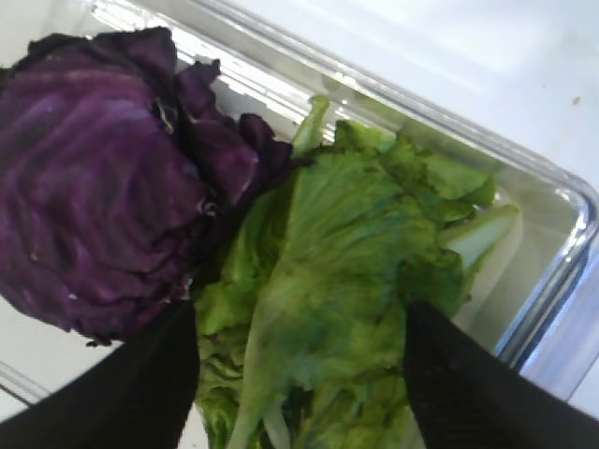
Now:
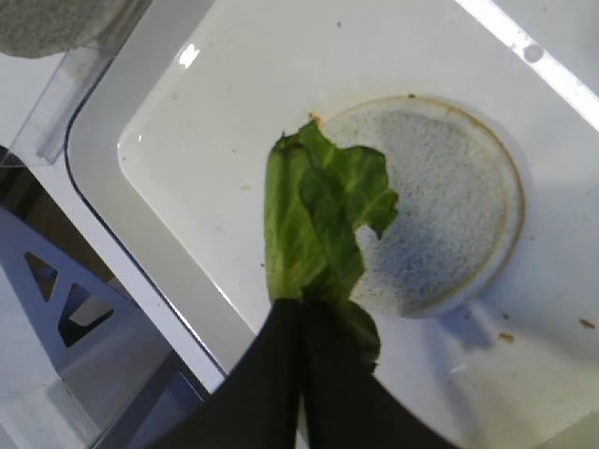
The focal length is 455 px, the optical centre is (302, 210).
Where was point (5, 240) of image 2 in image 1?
out of view
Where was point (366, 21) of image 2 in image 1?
out of view
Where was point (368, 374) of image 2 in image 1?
on the gripper
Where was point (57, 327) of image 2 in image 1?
out of view
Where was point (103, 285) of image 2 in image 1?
out of view
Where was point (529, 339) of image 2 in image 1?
out of view
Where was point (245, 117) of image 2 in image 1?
out of view
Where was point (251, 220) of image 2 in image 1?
out of view
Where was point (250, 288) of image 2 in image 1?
out of view
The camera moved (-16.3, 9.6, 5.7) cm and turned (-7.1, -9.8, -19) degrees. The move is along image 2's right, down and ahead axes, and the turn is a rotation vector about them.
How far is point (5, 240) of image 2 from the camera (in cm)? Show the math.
In image 1: out of view, so can't triangulate
Depth by eye ≈ 37.9 cm
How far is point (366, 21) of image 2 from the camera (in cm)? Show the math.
In image 1: out of view, so can't triangulate
Depth by eye ≈ 18.7 cm
